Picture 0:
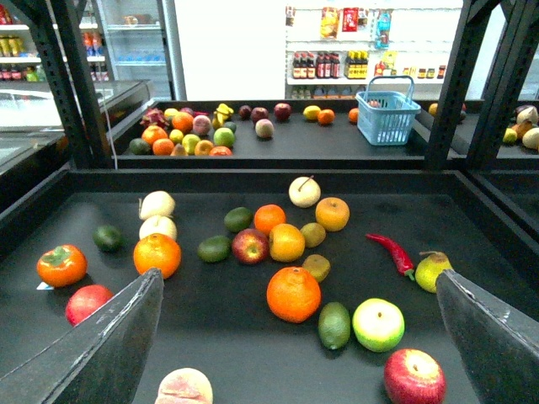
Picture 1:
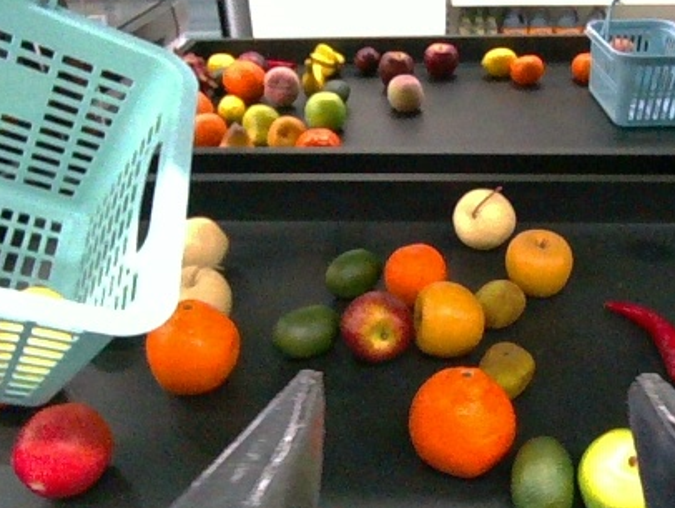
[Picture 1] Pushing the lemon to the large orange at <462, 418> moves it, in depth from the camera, closer
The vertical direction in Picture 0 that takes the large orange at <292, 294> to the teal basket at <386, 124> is up.
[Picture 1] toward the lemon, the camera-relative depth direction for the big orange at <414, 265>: farther
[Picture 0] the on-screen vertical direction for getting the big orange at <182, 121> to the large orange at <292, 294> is down
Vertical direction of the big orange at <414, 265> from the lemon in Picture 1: down
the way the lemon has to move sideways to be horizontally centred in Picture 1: left.
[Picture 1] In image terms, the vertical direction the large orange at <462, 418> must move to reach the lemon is up.
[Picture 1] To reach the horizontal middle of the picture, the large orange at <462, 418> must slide left.
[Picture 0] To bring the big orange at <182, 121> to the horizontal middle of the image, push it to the right.
